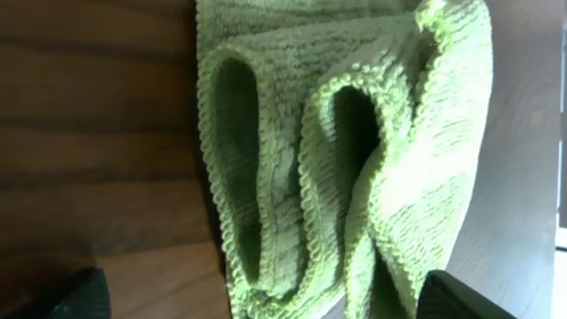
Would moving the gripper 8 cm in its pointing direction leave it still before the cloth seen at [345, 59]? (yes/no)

No.

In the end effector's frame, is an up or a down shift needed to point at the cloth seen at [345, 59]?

Up.

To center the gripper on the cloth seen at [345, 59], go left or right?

right

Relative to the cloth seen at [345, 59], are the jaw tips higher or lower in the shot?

Lower.

